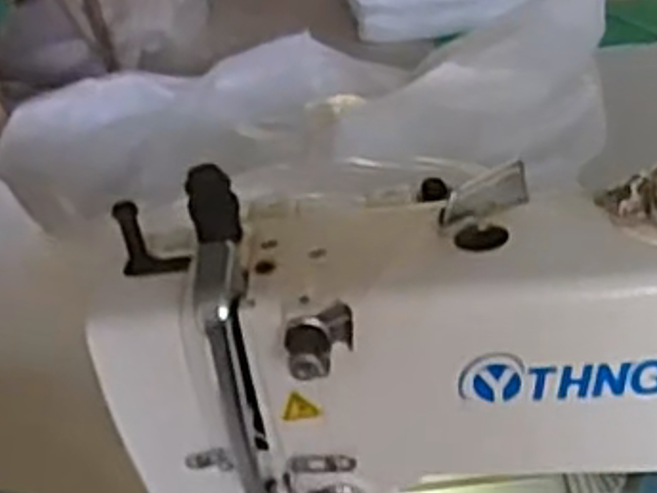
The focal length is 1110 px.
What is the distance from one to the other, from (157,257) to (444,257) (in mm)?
117

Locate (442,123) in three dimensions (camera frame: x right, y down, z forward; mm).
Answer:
(198, -208, 1898)

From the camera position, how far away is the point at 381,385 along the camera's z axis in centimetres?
43.4

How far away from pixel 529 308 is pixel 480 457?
7.6cm

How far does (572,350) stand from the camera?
421 mm

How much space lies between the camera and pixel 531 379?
428mm

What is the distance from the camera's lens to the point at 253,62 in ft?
7.919

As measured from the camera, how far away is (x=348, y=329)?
41.7 cm

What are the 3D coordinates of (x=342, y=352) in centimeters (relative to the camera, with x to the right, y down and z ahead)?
(0.7, 4.0, 42.6)

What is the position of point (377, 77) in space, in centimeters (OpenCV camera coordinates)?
(11.7, -36.7, 247.9)

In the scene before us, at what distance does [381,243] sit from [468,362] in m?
0.060

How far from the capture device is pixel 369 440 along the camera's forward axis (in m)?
0.456

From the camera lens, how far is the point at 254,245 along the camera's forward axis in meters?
0.462

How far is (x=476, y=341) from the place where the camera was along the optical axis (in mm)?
422

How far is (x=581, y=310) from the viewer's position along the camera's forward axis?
16.33 inches
